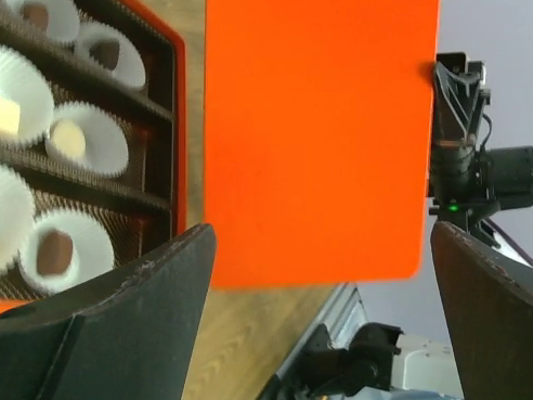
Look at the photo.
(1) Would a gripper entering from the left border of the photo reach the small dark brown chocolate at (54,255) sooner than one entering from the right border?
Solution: yes
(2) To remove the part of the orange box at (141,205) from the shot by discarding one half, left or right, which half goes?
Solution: left
